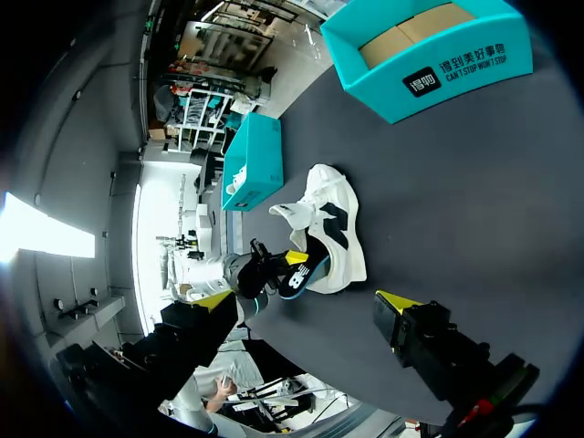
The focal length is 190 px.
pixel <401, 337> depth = 6.7 centimeters.
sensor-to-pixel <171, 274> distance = 203.6 centimeters.
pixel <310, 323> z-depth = 51.4 centimeters.
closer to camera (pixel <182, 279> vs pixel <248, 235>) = Pixel <248, 235>.
